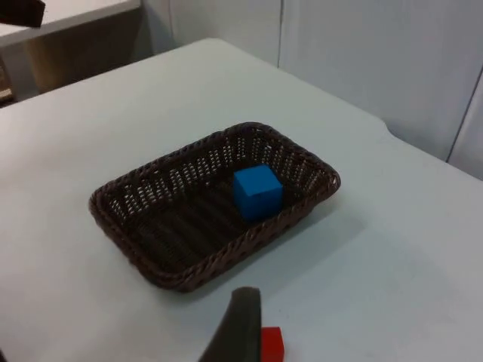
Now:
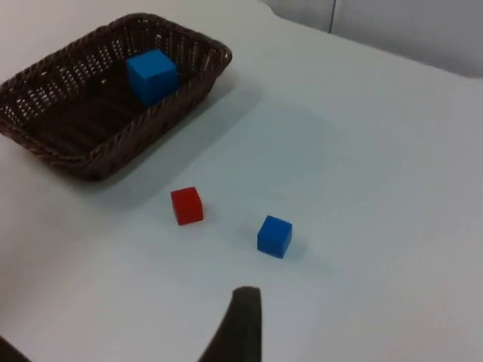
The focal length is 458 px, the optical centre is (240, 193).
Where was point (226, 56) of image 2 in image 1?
[334, 182]
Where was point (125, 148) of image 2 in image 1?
[217, 267]
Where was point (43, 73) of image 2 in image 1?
[155, 172]
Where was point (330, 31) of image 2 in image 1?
[447, 160]
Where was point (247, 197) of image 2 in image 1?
[334, 347]
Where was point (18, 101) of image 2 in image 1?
[126, 196]
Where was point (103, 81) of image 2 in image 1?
[207, 183]
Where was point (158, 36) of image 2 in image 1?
[269, 147]
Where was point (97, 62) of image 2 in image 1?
[206, 165]
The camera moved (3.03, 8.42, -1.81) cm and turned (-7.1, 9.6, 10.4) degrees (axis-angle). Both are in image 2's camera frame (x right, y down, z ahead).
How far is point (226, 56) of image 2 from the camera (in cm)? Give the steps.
Match in image 1: (334, 182)
Lens distortion: small
Corrected for the turn = (334, 182) rotated by (7.1, -9.6, -10.4) degrees = (248, 116)
Shift in y = 116 - 56 = 60 px
Pixels from centre = 116 - 193 = -77 px
Depth = (focal length · move down - pixels from centre · move ahead) / shift = (458 · 8.42 - (-77) · (-1.81)) / 60 = (3856.36 - 139.37) / 60 = 3716.99 / 60 = 61.9 cm
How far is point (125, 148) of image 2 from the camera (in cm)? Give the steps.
Match in image 1: (217, 267)
Lens distortion: small
Corrected for the turn = (217, 267) rotated by (7.1, -9.6, -10.4) degrees = (149, 221)
Shift in y = 221 - 148 = 73 px
Pixels from centre = 221 - 193 = 28 px
Depth = (focal length · move down - pixels from centre · move ahead) / shift = (458 · 8.42 - 28 · (-1.81)) / 73 = (3856.36 - (-50.68)) / 73 = 3907.04 / 73 = 53.5 cm
